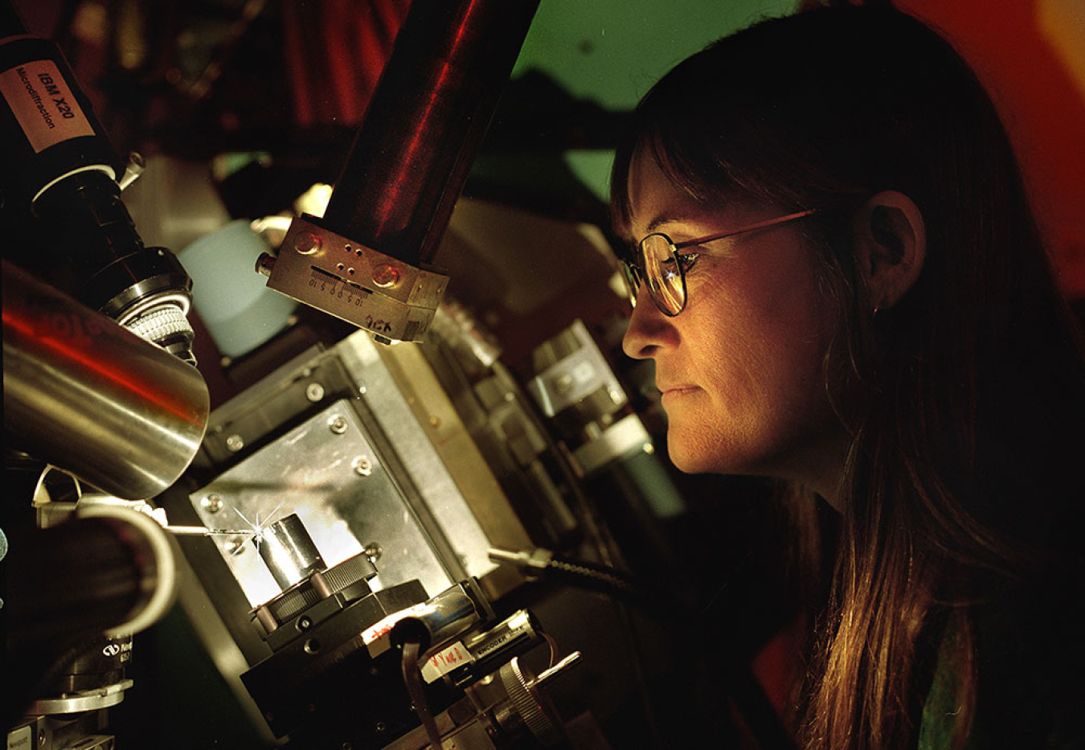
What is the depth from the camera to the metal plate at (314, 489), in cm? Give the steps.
Edge pixels: (326, 409), (436, 595)
True size parallel to the image plane: about 11.0 cm
Apparent size = sqrt((436 - 326)^2 + (595 - 409)^2) = 216 px
Focal length: about 960 px
Depth = focal length * true size / apparent size = 960 * 11.0 / 216 = 48.9 cm
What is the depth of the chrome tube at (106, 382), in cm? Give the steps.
Edge pixels: (3, 325), (203, 439)
True size parallel to the image plane: about 8.6 cm
Apparent size = sqrt((203 - 3)^2 + (439 - 325)^2) = 230 px
Depth = focal length * true size / apparent size = 960 * 8.6 / 230 = 35.9 cm
